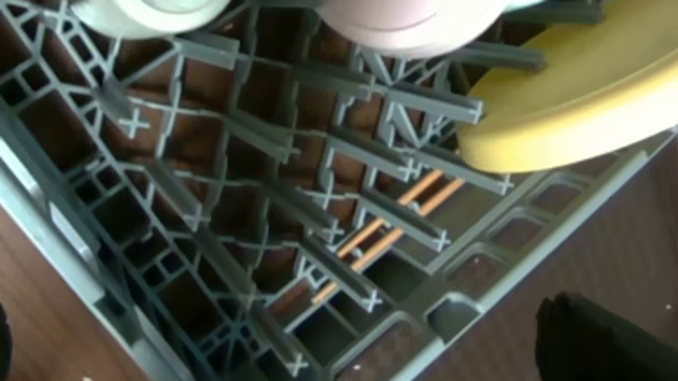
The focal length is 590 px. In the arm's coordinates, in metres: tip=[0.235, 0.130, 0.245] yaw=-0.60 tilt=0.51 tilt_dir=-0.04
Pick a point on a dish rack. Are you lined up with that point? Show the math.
Dish rack: at (224, 172)
Where the gripper would land: (67, 99)
Gap right in the picture ≈ 0.090 m
Gap up in the picture ≈ -0.050 m
Picture right, in the arm's axes = (cos(yaw), sin(yaw)) = (cos(-0.60), sin(-0.60)) = (0.825, -0.565)
Picture up, in the arm's axes = (-sin(yaw), cos(yaw)) = (0.565, 0.825)
Move = gap right · picture right + gap up · picture up = 0.090 · (0.825, -0.565) + (-0.050) · (0.565, 0.825) = (0.046, -0.092) m
Target = tip + move = (0.235, 0.130) + (0.046, -0.092) = (0.281, 0.038) m
Distance to move = √(0.046² + (-0.092)²) = 0.103 m
Lined up (within 0.02 m)? 0.103 ≥ 0.02, so no
